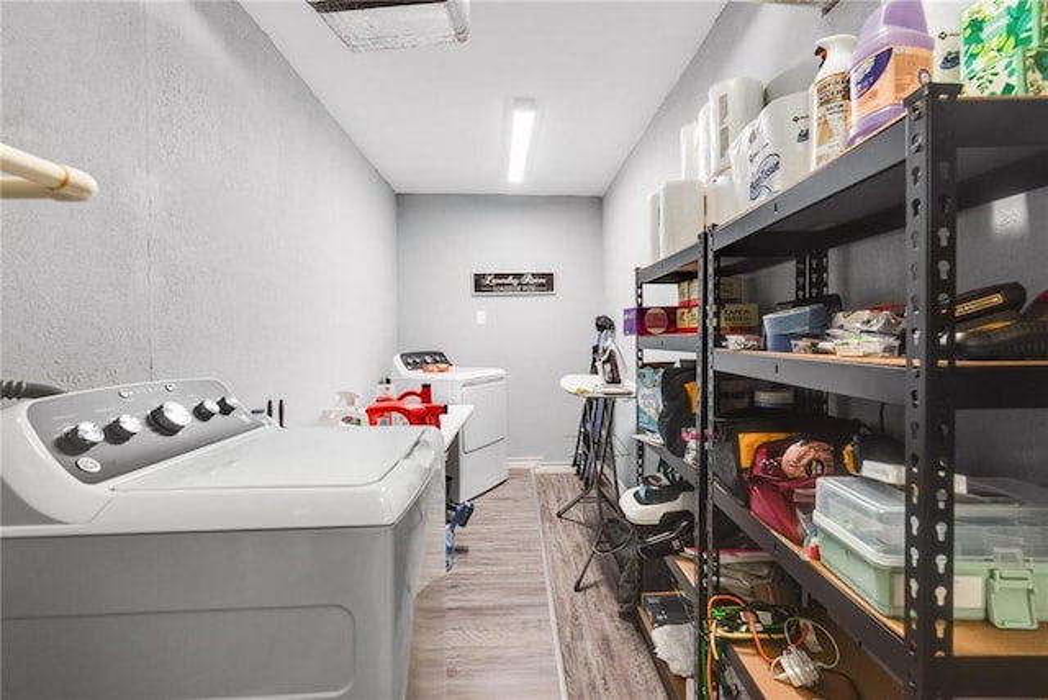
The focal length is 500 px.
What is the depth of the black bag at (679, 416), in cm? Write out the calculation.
Opposite edges: (682, 365), (677, 456)
Real size ≈ 32.3 cm
Size in the image = √((682 - 677)² + (456 - 365)²) = 91 px
Depth = focal length × real size / size in the image = 500 × 32.3 / 91 = 177.5 cm
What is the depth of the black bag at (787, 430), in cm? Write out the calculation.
Opposite edges: (713, 455), (856, 460)
Real size ≈ 35.6 cm
Size in the image = √((856 - 713)² + (460 - 455)²) = 143 px
Depth = focal length × real size / size in the image = 500 × 35.6 / 143 = 124.5 cm
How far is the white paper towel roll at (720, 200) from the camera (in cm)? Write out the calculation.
Opposite edges: (724, 171), (724, 223)
Real size ≈ 15.7 cm
Size in the image = 223 - 171 = 52 px
Depth = focal length × real size / size in the image = 500 × 15.7 / 52 = 151.0 cm
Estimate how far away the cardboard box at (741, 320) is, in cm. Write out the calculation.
Opposite edges: (719, 319), (760, 319)
Real size ≈ 13.2 cm
Size in the image = 760 - 719 = 41 px
Depth = focal length × real size / size in the image = 500 × 13.2 / 41 = 161.0 cm
